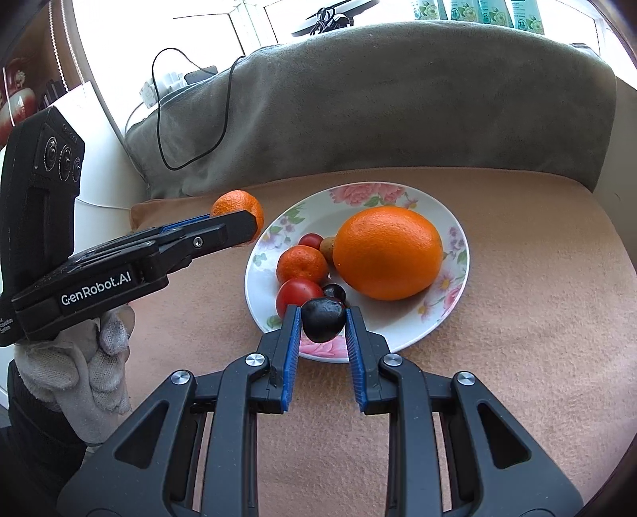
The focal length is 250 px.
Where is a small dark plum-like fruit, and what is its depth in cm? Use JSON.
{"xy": [323, 324], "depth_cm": 11.2}
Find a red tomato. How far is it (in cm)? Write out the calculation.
Position in the image: (297, 294)
Endpoints: (275, 304), (315, 282)
Span in pixels = sqrt((315 - 275)**2 + (304 - 282)**2) = 46 px
Real span ~ 3.1 cm
Distance = focal length * real span / span in pixels = 250 * 3.1 / 46 = 16.8 cm
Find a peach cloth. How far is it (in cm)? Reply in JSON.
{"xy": [518, 318], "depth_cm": 13.0}
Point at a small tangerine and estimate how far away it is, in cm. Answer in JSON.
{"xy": [303, 265], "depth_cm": 18.2}
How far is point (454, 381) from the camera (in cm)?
6.5
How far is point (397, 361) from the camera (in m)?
0.076
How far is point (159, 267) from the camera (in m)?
0.079
